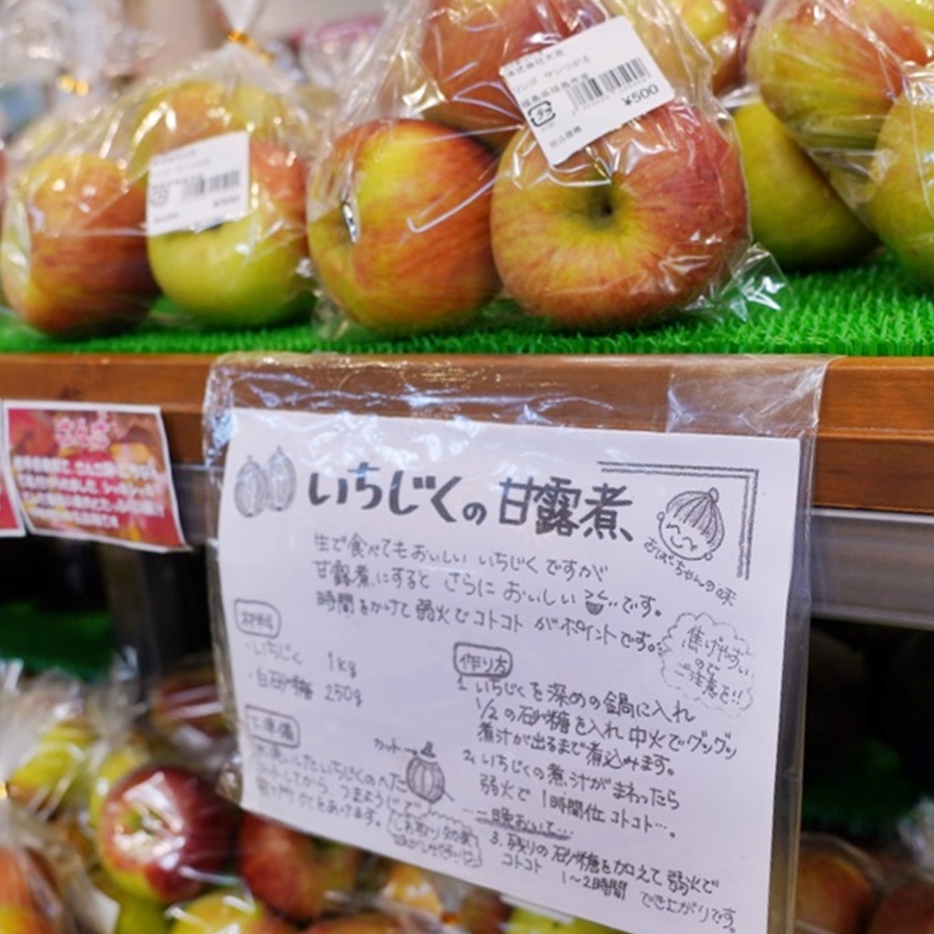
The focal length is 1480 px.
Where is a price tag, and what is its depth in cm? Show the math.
Pixel: (586, 86)
Edges: (522, 112), (653, 60)
Span in the image = √((653 - 522)² + (112 - 60)²) = 141 px
Physical span ≈ 5.4 cm
Distance = focal length × physical span / span in the image = 1480 × 5.4 / 141 = 56.7 cm
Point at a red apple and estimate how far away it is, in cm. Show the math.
Pixel: (620, 222)
Edges: (496, 267), (741, 178)
Span in the image = √((741 - 496)² + (267 - 178)²) = 261 px
Physical span ≈ 9.9 cm
Distance = focal length × physical span / span in the image = 1480 × 9.9 / 261 = 56.1 cm
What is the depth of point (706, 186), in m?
0.555
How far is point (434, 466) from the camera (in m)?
0.561
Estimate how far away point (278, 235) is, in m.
0.684
